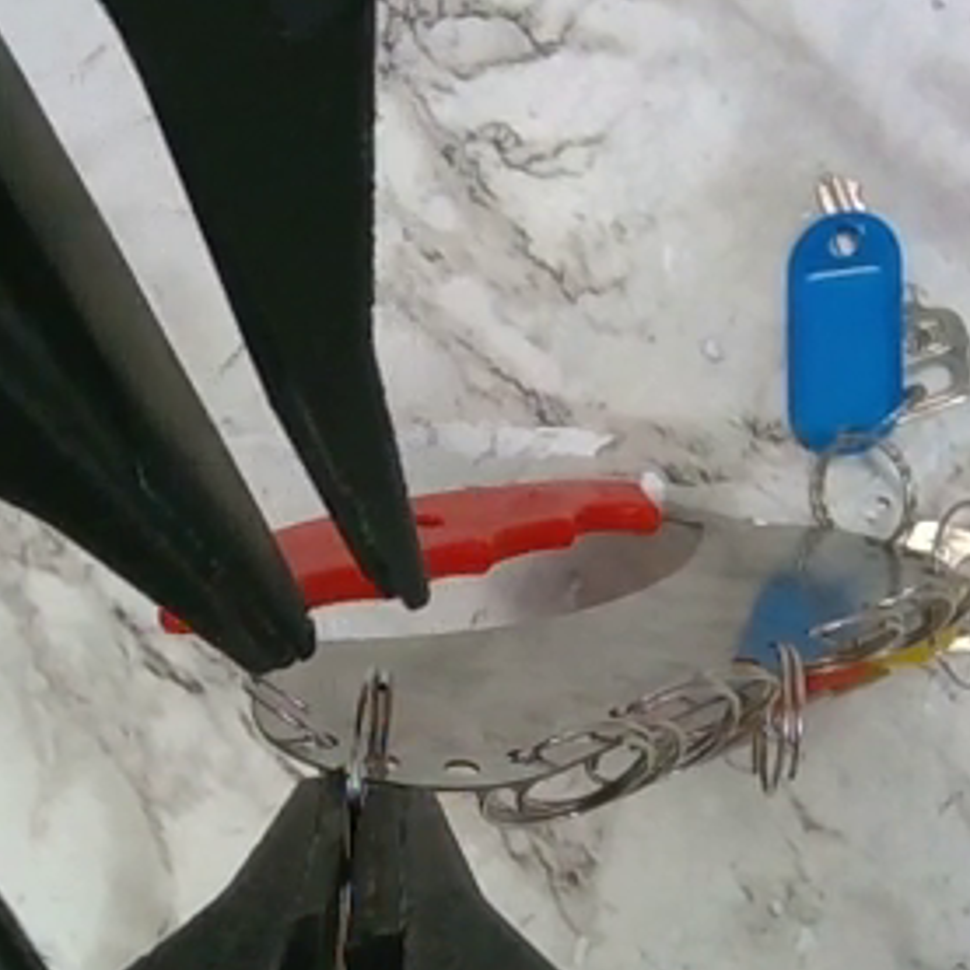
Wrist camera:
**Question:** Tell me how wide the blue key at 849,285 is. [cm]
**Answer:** approximately 2.1 centimetres

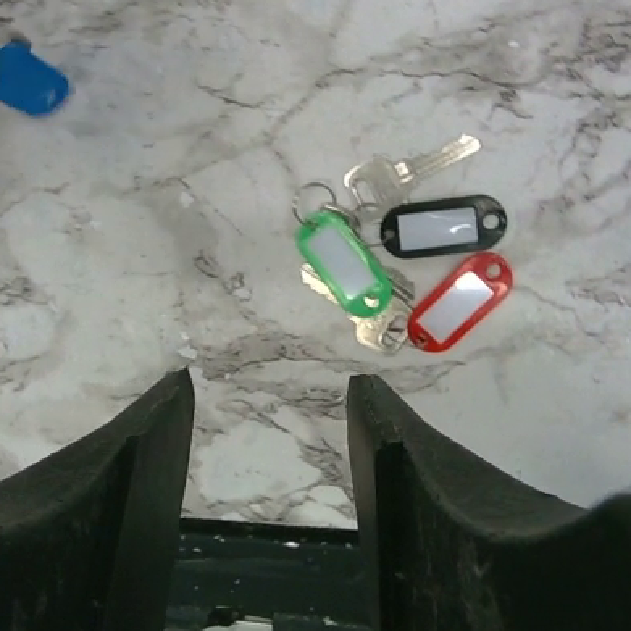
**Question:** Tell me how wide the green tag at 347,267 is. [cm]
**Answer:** approximately 2.2 centimetres

